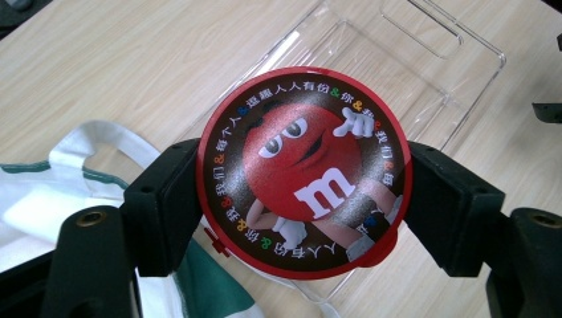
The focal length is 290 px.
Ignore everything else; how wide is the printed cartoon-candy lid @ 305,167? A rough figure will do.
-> 2 in.
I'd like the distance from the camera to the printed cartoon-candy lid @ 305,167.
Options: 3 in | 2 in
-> 3 in
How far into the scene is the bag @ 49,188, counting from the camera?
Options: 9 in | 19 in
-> 9 in
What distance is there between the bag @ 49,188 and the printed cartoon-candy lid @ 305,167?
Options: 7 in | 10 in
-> 10 in
